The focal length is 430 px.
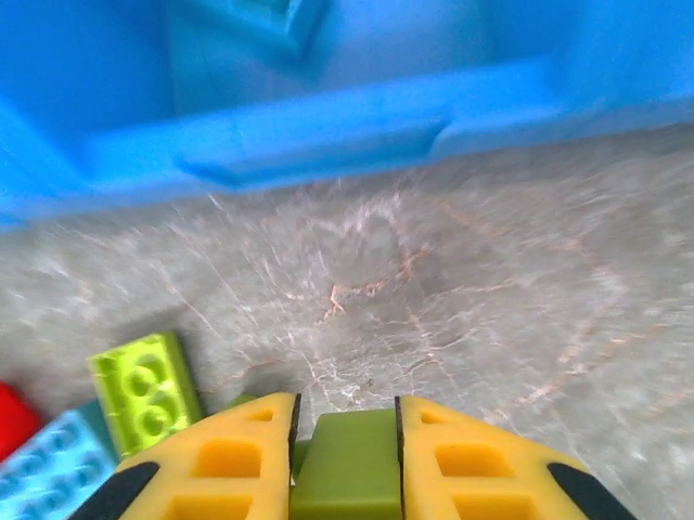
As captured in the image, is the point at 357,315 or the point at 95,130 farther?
the point at 357,315

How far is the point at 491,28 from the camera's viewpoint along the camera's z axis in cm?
15.2

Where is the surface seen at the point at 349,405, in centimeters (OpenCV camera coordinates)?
(-0.1, 5.9, 16.6)

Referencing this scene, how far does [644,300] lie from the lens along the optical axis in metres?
0.15

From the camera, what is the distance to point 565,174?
157 millimetres

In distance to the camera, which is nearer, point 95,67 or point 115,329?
point 95,67

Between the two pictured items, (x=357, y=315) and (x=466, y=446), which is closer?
(x=466, y=446)

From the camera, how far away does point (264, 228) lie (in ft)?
0.56

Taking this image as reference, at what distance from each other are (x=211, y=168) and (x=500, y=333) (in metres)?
0.12

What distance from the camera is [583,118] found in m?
0.11

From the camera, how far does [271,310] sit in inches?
6.71

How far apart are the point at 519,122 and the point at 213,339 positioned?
0.14 m

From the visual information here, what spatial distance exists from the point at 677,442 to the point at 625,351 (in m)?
0.04

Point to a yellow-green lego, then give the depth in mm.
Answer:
[347,466], 74 mm

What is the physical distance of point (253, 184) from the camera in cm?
14.5

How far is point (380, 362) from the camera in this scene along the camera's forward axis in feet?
0.54

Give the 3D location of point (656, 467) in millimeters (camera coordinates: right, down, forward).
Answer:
(110, 76, 151)

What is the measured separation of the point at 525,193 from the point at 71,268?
0.625 feet
